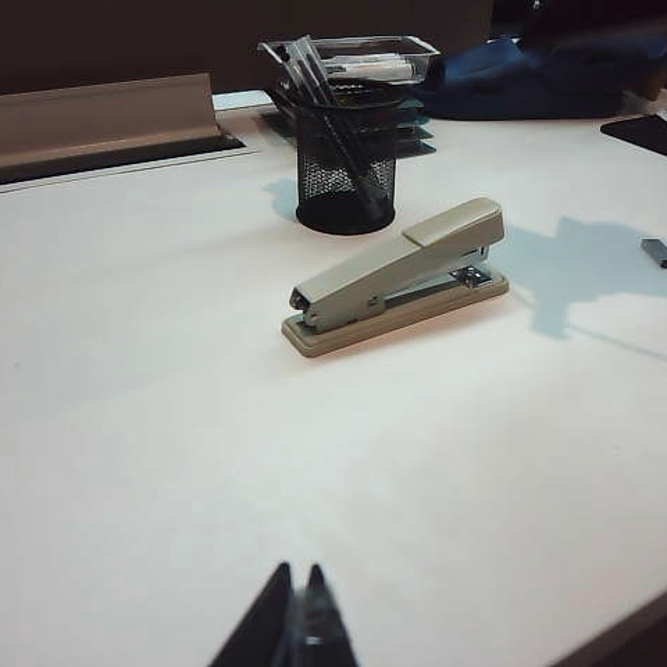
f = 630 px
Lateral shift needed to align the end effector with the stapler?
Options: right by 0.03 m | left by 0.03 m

right by 0.03 m

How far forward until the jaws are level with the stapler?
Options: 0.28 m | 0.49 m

0.28 m

